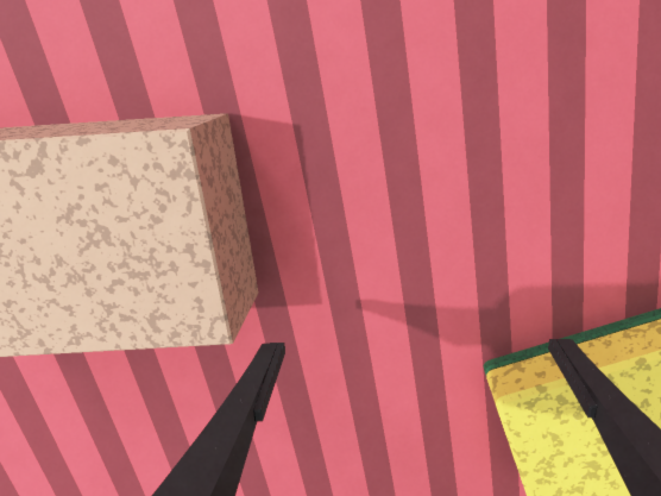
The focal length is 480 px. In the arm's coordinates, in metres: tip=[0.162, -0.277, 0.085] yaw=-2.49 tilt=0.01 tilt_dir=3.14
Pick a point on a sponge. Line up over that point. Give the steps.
Sponge: at (659, 370)
Where the gripper would land: (408, 287)
Gap right in the image ≈ 0.095 m
Gap up in the image ≈ -0.024 m
Image right, in the arm's axes = (cos(yaw), sin(yaw)) = (cos(-2.49), sin(-2.49)) = (-0.795, -0.606)
Image up, in the arm's axes = (-sin(yaw), cos(yaw)) = (0.606, -0.795)
Move = gap right · image right + gap up · image up = 0.095 · (-0.795, -0.606) + (-0.024) · (0.606, -0.795) = (-0.090, -0.038) m
Target = tip + move = (0.162, -0.277) + (-0.090, -0.038) = (0.072, -0.315) m
Length of the move = √((-0.090)² + (-0.038)²) = 0.098 m
Lined up before the move (within 0.02 m)? 0.098 ≥ 0.02, so no
